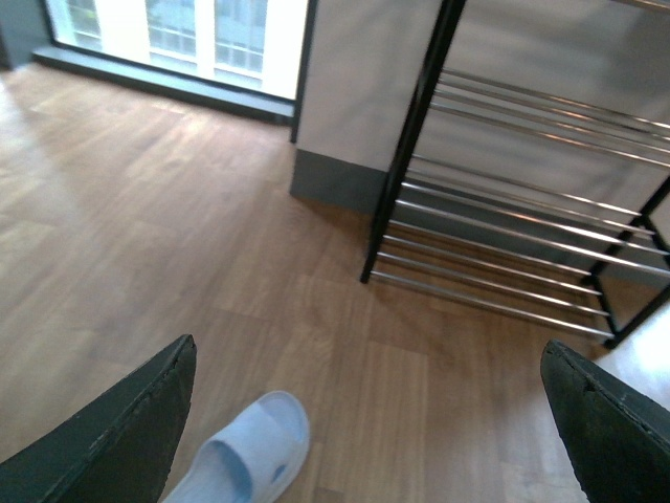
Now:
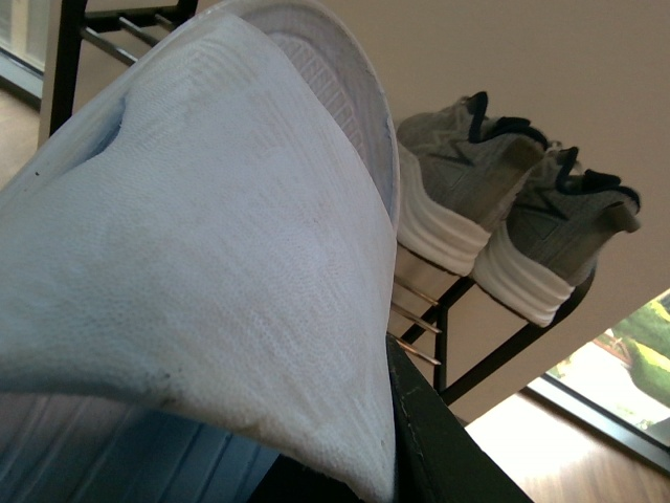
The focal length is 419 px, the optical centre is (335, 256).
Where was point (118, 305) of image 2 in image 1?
out of view
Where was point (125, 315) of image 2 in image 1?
out of view
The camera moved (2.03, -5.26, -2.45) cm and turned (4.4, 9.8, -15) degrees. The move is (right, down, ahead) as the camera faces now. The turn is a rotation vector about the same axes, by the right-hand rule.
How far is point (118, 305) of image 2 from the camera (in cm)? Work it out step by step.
In image 1: out of view, so can't triangulate
Depth ≈ 5.6 cm
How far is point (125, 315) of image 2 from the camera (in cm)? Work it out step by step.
In image 1: out of view, so can't triangulate
Depth ≈ 5.5 cm
